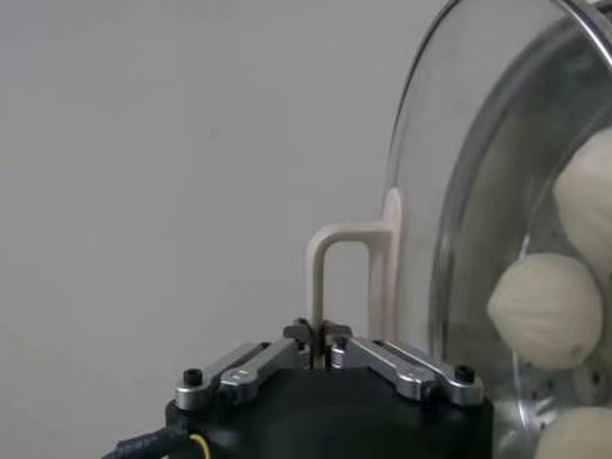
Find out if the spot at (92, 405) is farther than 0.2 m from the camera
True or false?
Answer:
true
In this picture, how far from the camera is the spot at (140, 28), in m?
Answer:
Depth: 0.481 m.
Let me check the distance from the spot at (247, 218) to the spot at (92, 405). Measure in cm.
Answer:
It comes to 31.0 cm.
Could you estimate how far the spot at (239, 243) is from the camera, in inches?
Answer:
Close to 19.6 in.
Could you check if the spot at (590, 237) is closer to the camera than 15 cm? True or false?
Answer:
false
